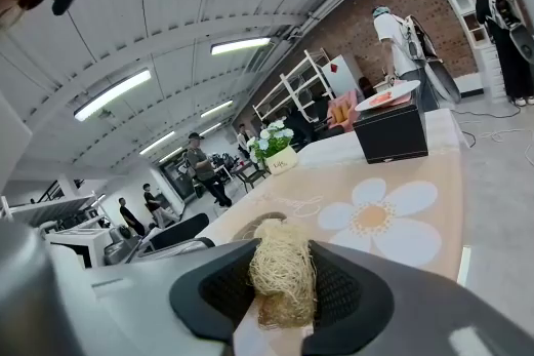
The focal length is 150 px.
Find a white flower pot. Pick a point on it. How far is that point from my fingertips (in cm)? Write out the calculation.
Where the fingertips would meet: pixel (276, 241), depth: about 10.7 cm
White flower pot: pixel (285, 159), depth: about 57.7 cm
Ahead = object depth - fingertip depth = 57.7 - 10.7 = 47.0 cm
Right of the fingertips: about 0.5 cm
Down from the fingertips: about -8.5 cm
Total distance = sqrt(ahead^2 + right^2 + down^2) = sqrt(47.0^2 + 0.5^2 + (-8.5)^2) = 47.8 cm
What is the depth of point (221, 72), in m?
3.236
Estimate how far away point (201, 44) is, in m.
1.986
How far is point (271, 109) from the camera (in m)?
4.600
